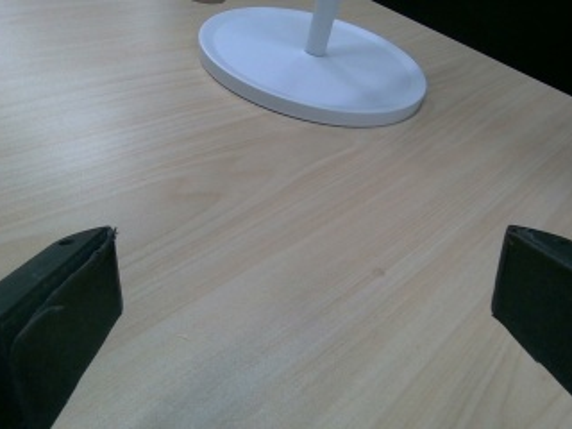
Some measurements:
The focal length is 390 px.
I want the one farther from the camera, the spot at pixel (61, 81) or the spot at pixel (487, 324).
spot at pixel (61, 81)
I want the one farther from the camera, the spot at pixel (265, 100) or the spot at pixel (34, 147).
spot at pixel (265, 100)
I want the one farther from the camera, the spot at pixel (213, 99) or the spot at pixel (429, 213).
spot at pixel (213, 99)
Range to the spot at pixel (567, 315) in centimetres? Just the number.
7
